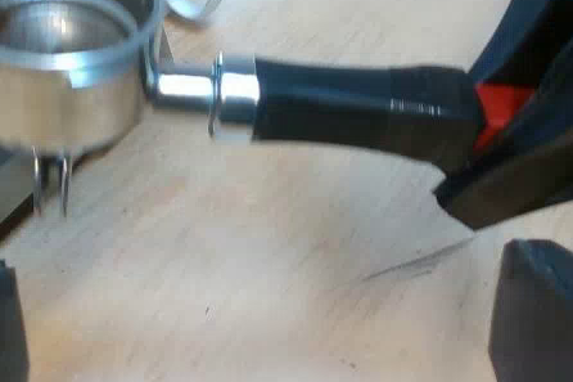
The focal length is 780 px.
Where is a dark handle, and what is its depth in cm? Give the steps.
Position in the image: (419, 113)
Edges: (258, 112), (483, 121)
Span in the image = √((483 − 258)² + (121 − 112)²) = 225 px
True span ≈ 6.8 cm
Distance = focal length × true span ÷ span in the image = 780 × 6.8 ÷ 225 = 23.6 cm
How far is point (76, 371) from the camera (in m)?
0.351
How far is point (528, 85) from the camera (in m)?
0.249
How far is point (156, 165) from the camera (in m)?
0.446
